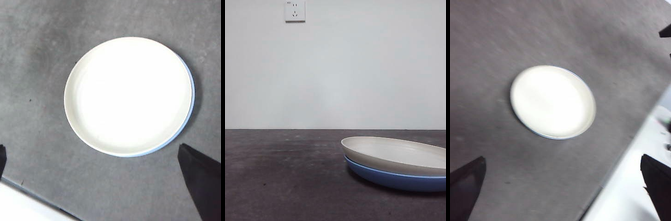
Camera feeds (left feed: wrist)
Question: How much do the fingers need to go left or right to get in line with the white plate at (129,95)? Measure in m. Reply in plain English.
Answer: The left-right offset of the white plate at (129,95) with respect to the end effector is 0.062 m right.

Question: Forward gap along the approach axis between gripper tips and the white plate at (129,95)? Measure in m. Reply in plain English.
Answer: The gripper's remaining advance to be level with the white plate at (129,95) is 0.265 m.

